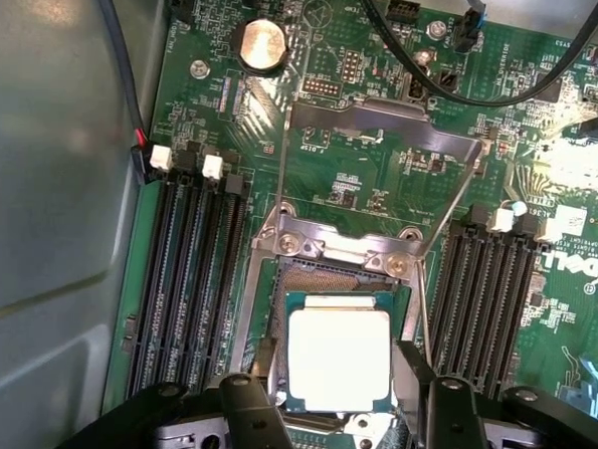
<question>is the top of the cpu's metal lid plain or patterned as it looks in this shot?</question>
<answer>plain, washed out by glare</answer>
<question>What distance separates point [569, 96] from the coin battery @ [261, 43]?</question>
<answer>13.1 cm</answer>
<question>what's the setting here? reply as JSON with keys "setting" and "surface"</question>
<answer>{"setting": "inside an open computer chassis", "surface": "circuit board"}</answer>
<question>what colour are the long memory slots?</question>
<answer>black</answer>
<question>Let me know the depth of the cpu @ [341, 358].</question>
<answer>15.5 cm</answer>
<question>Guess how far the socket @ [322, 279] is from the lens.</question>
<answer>16.6 cm</answer>
